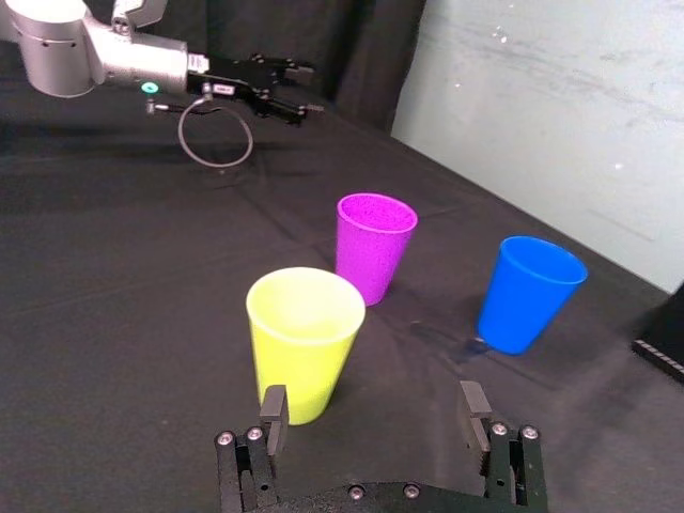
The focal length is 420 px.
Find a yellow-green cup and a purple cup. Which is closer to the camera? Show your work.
Yellow-green cup: at (305, 310), depth: about 26.0 cm
Purple cup: at (364, 253), depth: about 32.4 cm
Compare the depths: 26.0 < 32.4
Closer to the camera: yellow-green cup
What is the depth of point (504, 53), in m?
0.844
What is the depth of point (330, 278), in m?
0.252
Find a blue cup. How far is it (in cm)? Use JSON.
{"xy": [524, 271], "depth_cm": 29.8}
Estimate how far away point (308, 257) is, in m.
0.411
